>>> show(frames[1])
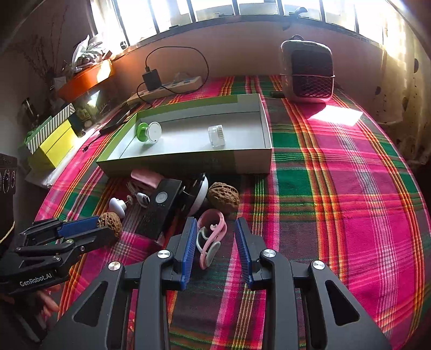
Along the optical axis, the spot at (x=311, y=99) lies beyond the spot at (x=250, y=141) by 4.4 cm.
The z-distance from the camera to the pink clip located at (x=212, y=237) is 12.4 cm.
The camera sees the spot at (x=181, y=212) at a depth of 16.4 cm.
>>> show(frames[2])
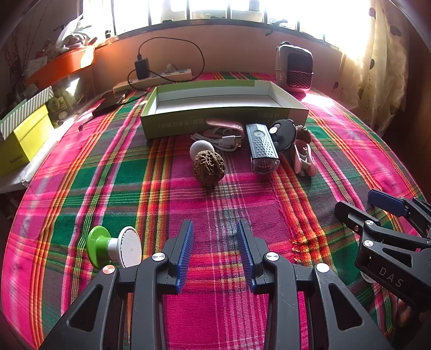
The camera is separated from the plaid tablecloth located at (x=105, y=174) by 17.2 cm.
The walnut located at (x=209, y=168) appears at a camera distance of 14.0 cm.
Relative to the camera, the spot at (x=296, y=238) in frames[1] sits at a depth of 12.4 cm.
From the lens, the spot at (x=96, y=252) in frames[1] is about 14.5 cm away.
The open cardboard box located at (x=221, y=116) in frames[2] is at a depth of 20.9 cm.
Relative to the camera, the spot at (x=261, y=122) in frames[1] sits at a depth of 24.1 cm.
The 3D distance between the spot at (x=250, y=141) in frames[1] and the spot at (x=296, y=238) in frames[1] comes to 13.9 cm.
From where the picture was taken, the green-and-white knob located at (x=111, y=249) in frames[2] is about 8.7 cm away.
